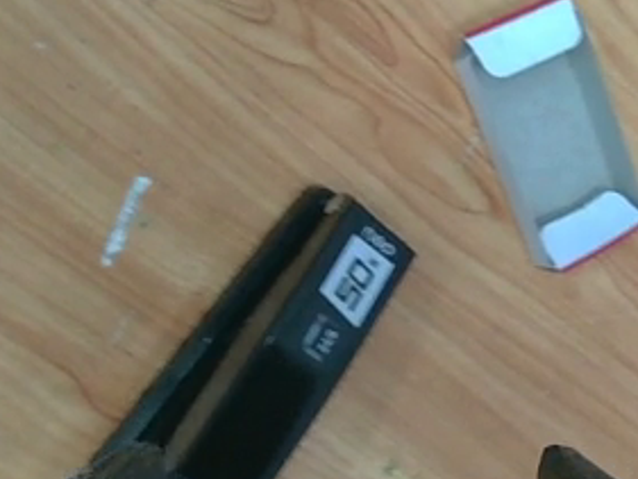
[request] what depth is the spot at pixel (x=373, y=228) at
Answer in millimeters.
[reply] 228 mm.
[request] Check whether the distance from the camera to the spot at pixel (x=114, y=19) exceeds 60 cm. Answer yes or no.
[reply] No.
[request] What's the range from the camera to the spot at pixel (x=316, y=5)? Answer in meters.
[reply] 0.256 m.
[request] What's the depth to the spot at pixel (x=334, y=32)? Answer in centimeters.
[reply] 25.8 cm.
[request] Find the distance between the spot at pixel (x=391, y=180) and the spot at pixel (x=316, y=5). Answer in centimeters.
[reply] 5.3 cm.
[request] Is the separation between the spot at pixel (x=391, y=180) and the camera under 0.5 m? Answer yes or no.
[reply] Yes.
